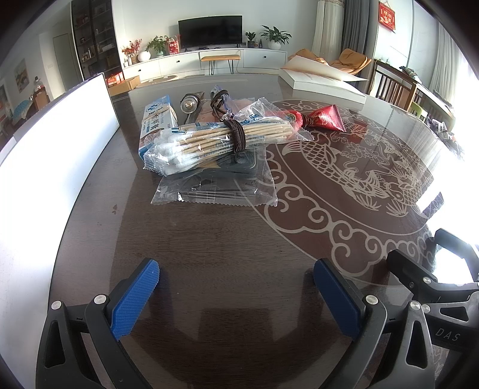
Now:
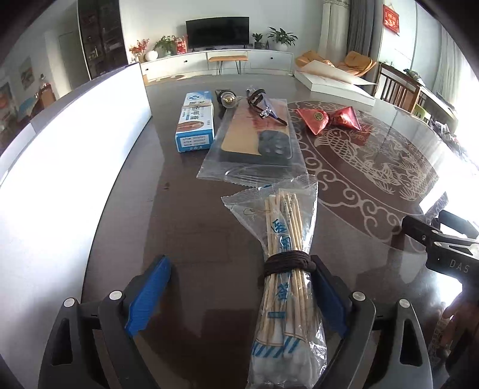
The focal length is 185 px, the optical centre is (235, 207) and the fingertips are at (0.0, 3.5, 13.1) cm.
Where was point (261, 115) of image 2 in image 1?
[222, 119]
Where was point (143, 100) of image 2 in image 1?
[108, 111]
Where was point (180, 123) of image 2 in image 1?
[141, 137]
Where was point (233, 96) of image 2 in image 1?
[195, 100]
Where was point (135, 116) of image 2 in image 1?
[100, 127]
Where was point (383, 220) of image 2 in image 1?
[359, 246]
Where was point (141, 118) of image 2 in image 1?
[107, 128]
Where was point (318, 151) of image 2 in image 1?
[285, 161]
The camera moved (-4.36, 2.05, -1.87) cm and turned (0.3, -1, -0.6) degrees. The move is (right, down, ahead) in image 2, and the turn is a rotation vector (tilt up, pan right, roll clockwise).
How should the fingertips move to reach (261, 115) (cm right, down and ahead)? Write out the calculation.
Match in image 1: (222, 119)
Lens distortion: too large to triangulate
Depth by eye ≈ 19.4 cm
Right of the camera ≈ 3.1 cm
Down from the camera ≈ -10.8 cm
Offset = (right, down, depth) − fingertips = (3.1, -10.8, 19.4) − (0.0, 3.5, 13.1) = (3.1, -14.3, 6.3) cm
Would closing now pinch that exact spot? no
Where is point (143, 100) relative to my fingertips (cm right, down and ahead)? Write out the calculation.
Match in image 1: (108, 111)
Lens distortion: too large to triangulate
Depth by eye ≈ 22.1 cm
Right of the camera ≈ -14.0 cm
Down from the camera ≈ -16.2 cm
Offset = (right, down, depth) − fingertips = (-14.0, -16.2, 22.1) − (0.0, 3.5, 13.1) = (-14.0, -19.7, 9.0) cm
Would closing now pinch that exact spot? no
